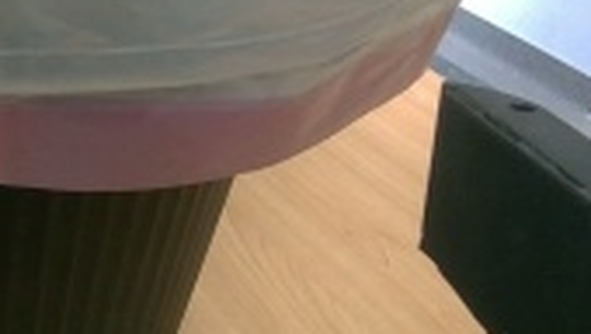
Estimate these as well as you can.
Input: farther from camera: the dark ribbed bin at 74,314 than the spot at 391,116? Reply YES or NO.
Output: NO
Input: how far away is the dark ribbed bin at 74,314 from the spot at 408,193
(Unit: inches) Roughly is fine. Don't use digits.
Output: twelve inches
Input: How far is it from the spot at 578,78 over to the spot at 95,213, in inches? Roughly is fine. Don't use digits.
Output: seventy-three inches
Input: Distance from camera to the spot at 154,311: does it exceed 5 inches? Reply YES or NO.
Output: YES
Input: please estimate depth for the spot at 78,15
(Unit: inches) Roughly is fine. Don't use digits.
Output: five inches
